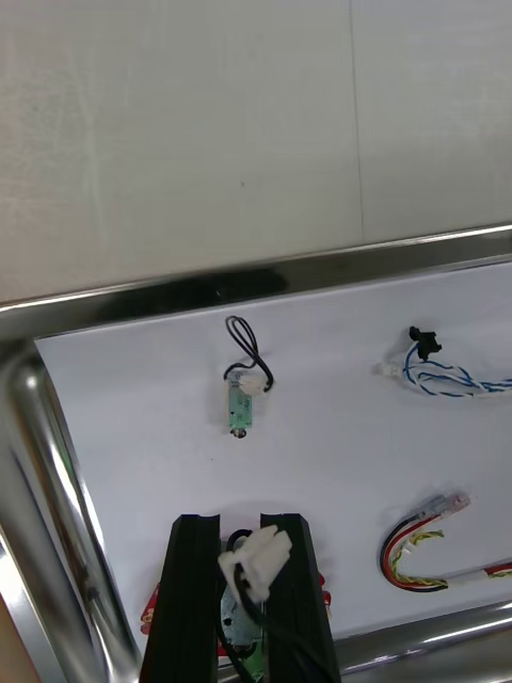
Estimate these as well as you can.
viewer distance to the point at (125, 608): 207 mm
range to the point at (70, 179): 145 mm
Euclidean distance the point at (332, 460) to the point at (70, 179): 160 mm
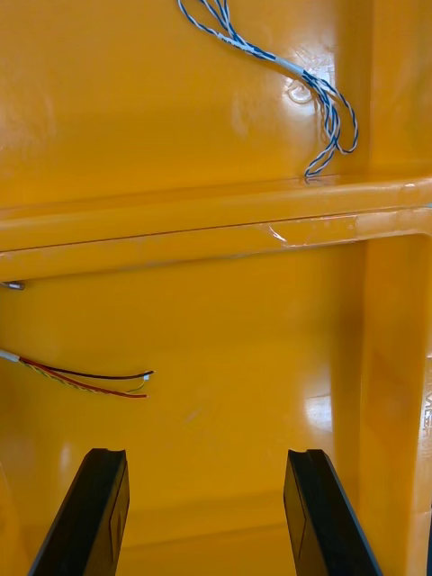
viewer distance to the bin wall at pixel (217, 221): 182 mm
range to the point at (176, 548): 318 mm
Euclidean distance the bin wall at pixel (217, 221) to the point at (270, 410): 180 mm
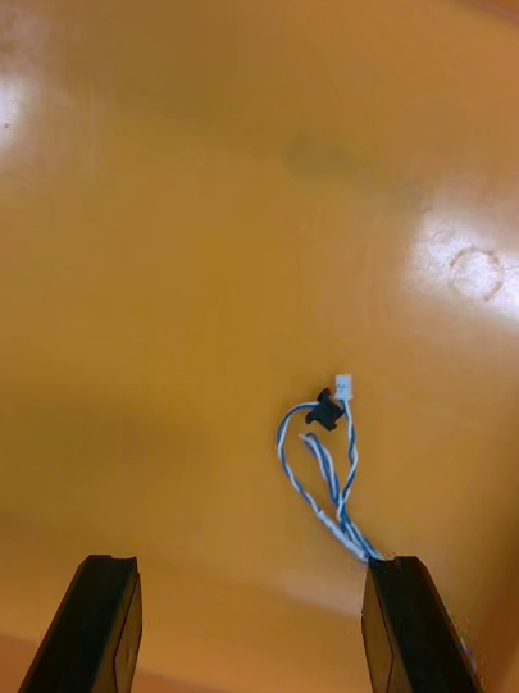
viewer distance to the point at (121, 396): 177 mm
range to the point at (282, 432): 182 mm
Euclidean distance the point at (127, 404) to the point at (271, 104): 112 mm
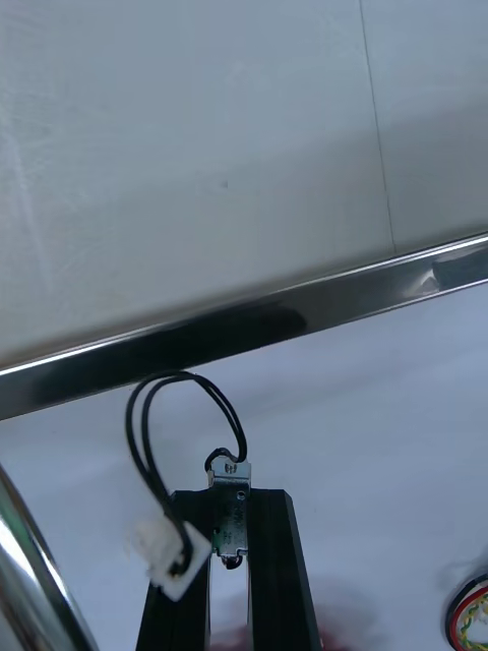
viewer distance to the point at (433, 533): 152 mm
range to the point at (93, 284): 110 mm
Euclidean distance the point at (388, 241) to the point at (93, 284): 86 mm
